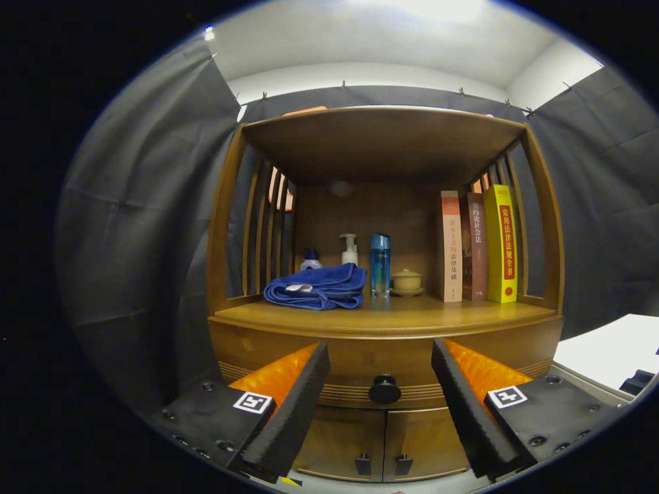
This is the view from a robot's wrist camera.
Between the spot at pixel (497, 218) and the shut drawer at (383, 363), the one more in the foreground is the shut drawer at (383, 363).
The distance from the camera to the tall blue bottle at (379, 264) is 59.6 cm.
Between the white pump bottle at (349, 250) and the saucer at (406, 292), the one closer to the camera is the saucer.
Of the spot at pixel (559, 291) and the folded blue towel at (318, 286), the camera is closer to the spot at pixel (559, 291).
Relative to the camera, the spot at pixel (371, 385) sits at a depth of 25.5 cm.
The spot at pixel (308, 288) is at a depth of 42.4 cm.
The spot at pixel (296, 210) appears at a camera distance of 73.2 cm.
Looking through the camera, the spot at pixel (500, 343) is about 21.5 cm away.
